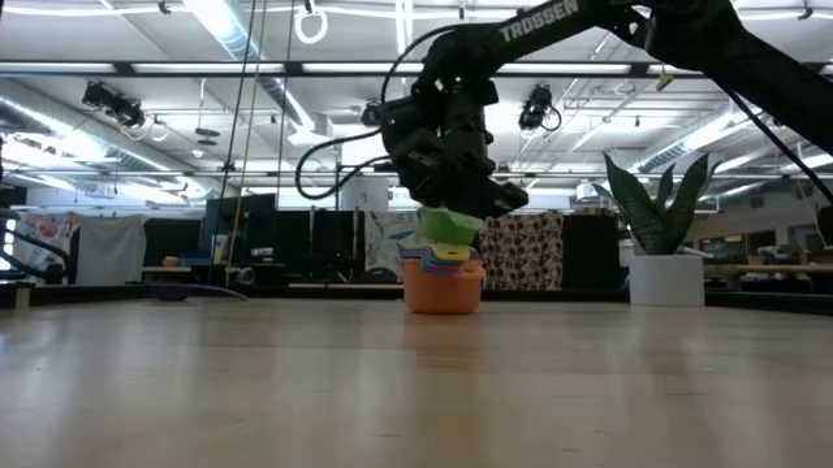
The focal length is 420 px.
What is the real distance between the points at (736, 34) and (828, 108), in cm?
10.9
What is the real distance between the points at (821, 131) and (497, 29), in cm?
34.2
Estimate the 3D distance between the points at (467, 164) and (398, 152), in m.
0.081
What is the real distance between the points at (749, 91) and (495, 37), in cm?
27.5
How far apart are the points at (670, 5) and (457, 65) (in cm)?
22.6
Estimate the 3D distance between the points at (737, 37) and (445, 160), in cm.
31.5
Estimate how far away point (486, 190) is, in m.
0.469
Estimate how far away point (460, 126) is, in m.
0.491
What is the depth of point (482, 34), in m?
0.514
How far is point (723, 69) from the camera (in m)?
0.441
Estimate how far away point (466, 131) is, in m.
0.487
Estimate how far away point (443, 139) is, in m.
0.432
